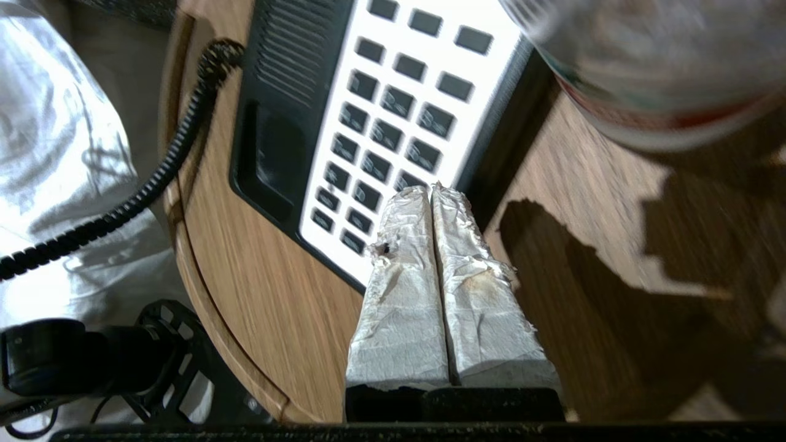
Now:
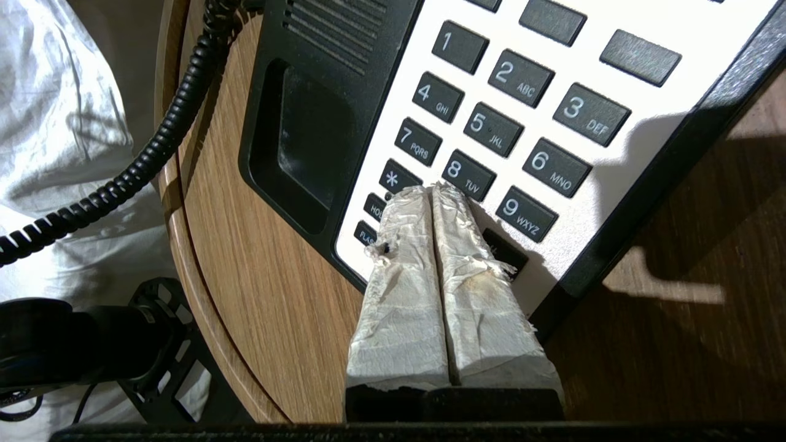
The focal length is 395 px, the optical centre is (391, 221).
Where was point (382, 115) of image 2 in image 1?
[320, 131]
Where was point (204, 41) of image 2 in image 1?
[198, 89]
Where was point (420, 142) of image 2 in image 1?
[346, 147]
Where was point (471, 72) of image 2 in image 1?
[370, 100]
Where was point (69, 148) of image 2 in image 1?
[82, 185]
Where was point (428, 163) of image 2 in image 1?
[352, 162]
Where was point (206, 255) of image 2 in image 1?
[204, 259]
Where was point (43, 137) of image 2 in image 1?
[60, 176]
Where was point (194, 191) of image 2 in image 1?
[193, 207]
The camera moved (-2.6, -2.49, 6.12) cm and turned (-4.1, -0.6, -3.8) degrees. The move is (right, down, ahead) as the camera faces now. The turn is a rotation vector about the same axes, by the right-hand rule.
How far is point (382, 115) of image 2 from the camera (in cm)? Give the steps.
Match in image 1: (320, 131)
Lens distortion: small
With the camera's turn undone = (320, 131) rotated by (4.1, 0.6, 3.8) degrees = (330, 96)
Parallax in x = 330 − 382 = -52 px
Pixels from centre = 330 − 391 = -61 px
Depth = (focal length × move right − pixels from centre × move ahead) ÷ parallax = (395 × (-2.6) − (-61) × 6.12) ÷ (-52) = (-1027 − (-373.32)) ÷ (-52) = -653.68 ÷ (-52) = 12.6 cm
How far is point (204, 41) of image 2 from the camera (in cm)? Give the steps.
Match in image 1: (198, 89)
Lens distortion: small
With the camera's turn undone = (198, 89) rotated by (4.1, 0.6, 3.8) degrees = (208, 45)
Parallax in x = 208 − 204 = 4 px, too small to triangulate
Estimated depth ≈ 22.5 cm
